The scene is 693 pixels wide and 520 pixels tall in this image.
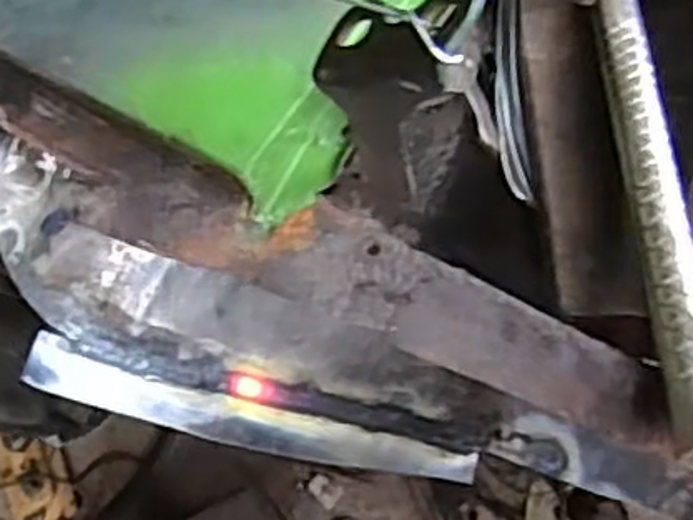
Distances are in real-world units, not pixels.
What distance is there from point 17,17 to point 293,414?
230mm

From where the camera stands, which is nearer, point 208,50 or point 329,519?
point 208,50

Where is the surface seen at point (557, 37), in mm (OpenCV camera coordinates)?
(103, -109, 492)

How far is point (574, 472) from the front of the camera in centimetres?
44.3

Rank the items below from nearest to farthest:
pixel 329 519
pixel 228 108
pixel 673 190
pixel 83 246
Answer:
pixel 228 108, pixel 673 190, pixel 83 246, pixel 329 519

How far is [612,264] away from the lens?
0.442 meters

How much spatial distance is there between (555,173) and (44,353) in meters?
0.262

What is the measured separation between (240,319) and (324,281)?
0.128 meters

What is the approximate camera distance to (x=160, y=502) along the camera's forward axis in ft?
4.522

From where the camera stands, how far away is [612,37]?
1.535ft

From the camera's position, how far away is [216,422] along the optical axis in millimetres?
503

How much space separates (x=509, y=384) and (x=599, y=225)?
0.093 m

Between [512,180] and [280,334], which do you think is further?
[280,334]

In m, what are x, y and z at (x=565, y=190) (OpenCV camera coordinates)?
(0.097, -0.032, 0.454)

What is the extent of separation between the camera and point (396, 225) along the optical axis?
0.527 m

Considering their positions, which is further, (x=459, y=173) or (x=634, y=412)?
(x=459, y=173)

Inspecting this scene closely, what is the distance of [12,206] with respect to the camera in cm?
43.9

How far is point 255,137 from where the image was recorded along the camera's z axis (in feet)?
1.255

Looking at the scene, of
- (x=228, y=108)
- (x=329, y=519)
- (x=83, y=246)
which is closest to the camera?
(x=228, y=108)

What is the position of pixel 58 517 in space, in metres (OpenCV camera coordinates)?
(-0.382, 0.339, 1.351)

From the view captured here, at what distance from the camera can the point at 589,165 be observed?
463mm

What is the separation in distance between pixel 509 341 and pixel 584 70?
0.153m

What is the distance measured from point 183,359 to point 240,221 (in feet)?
0.426
